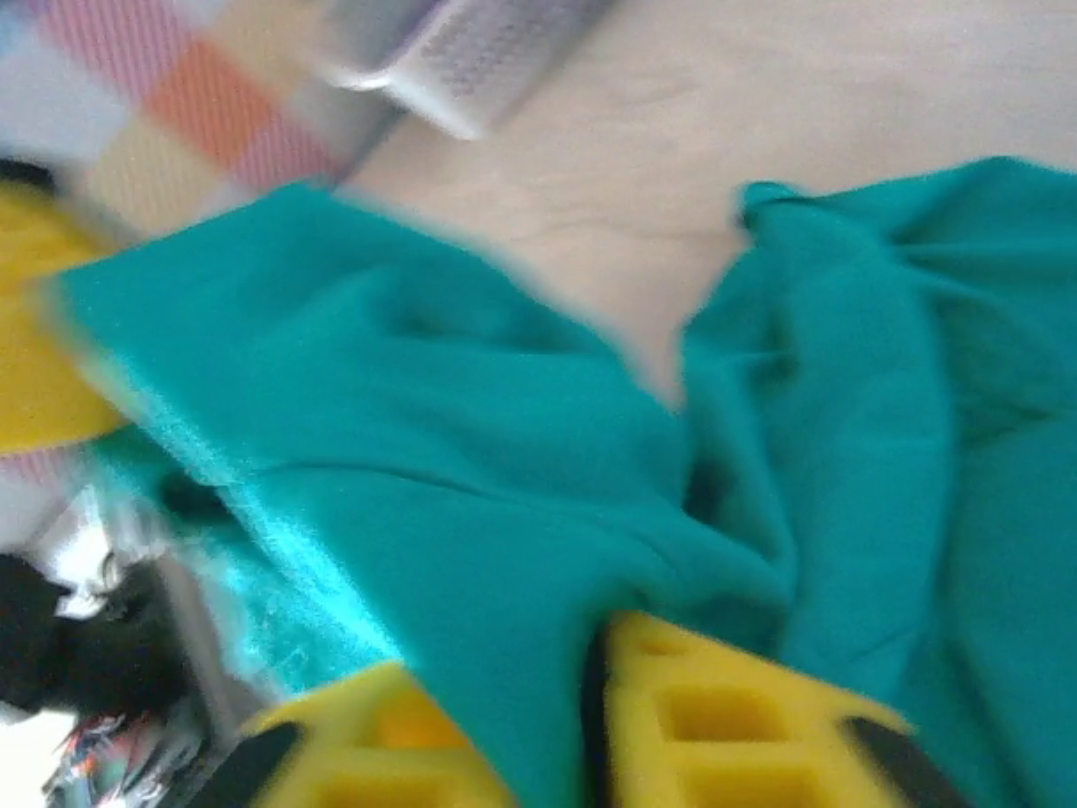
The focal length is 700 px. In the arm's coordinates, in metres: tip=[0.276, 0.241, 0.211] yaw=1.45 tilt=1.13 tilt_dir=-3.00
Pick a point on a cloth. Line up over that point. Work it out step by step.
Cloth: at (883, 502)
Where the gripper would land: (849, 771)
Error right in the picture: about 0.034 m
Error up in the picture: about 0.080 m
Picture right, in the arm's axes = (cos(yaw), sin(yaw)) = (cos(1.45), sin(1.45)) = (0.121, 0.993)
Picture up, in the arm's axes = (-sin(yaw), cos(yaw)) = (-0.993, 0.121)
Move = error right * picture right + error up * picture up = 0.034 * (0.121, 0.993) + 0.080 * (-0.993, 0.121) = (-0.075, 0.043) m
New position = tip + move = (0.276, 0.241) + (-0.075, 0.043) = (0.201, 0.284) m
Length of the move = sqrt((-0.075)^2 + 0.043^2) = 0.086 m
Lined up already (within 0.02 m)? 0.086 >= 0.02, so no
